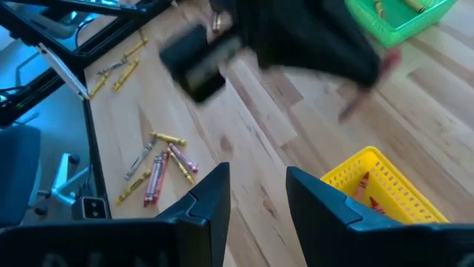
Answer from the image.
Query: To slide the yellow slotted plastic bin located at (407, 207) toward the centre of the photo, which side of it should you push on, right or left?
Result: right
Query: Hooking the green basket located at (392, 33) and towing it rightward across the picture would take it which way, away from the centre or toward the centre?
Result: away from the centre
